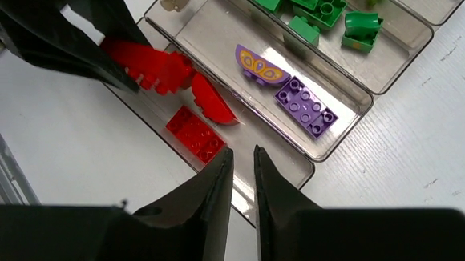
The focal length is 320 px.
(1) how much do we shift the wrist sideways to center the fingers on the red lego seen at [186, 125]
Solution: Around 7.0 cm to the left.
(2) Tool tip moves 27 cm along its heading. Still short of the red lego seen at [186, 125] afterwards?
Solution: Nope.
